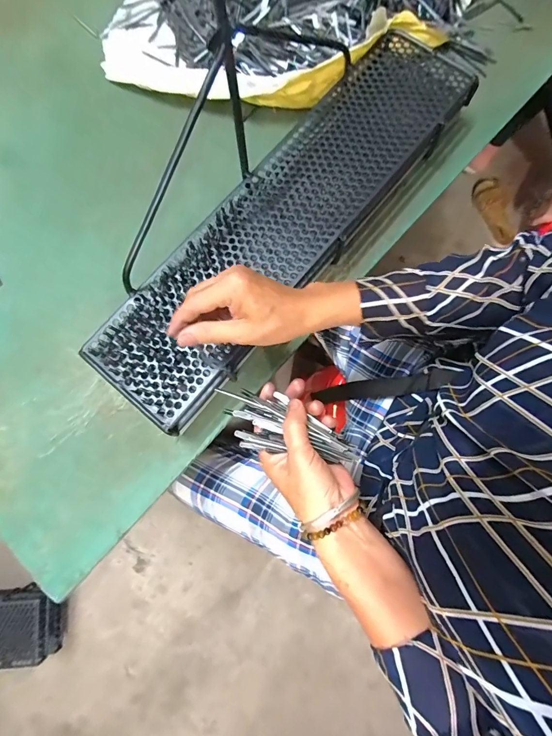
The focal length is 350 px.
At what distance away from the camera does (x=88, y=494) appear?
1.408 feet

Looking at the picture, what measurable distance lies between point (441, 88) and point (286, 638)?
4.023ft

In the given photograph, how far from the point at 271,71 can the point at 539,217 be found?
0.923 meters

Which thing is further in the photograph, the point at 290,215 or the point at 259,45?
the point at 259,45

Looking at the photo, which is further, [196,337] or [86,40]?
[86,40]

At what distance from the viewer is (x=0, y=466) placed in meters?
0.440

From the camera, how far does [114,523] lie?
1.374 feet

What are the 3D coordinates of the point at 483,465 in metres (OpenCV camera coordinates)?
(0.147, 0.069, 0.248)

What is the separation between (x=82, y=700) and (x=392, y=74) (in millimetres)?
1486

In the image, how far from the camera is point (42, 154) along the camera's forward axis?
538mm

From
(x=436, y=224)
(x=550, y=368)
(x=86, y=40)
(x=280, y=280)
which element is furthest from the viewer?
(x=436, y=224)

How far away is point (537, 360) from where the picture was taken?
237mm

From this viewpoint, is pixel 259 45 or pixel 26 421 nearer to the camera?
pixel 26 421

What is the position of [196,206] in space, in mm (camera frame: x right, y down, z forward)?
(-118, -239, 519)

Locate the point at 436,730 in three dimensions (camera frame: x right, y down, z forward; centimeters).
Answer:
(11.6, 26.2, 25.4)

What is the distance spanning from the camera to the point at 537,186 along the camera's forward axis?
114.1 cm

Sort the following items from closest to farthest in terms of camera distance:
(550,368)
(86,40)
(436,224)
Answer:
(550,368), (86,40), (436,224)

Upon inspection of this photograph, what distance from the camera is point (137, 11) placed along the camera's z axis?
57.7 centimetres

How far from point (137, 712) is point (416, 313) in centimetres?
121.7

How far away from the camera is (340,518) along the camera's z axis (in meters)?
0.286

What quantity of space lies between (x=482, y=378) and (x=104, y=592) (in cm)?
108.8

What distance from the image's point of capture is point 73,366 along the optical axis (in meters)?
0.464

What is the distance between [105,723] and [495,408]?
1247 millimetres
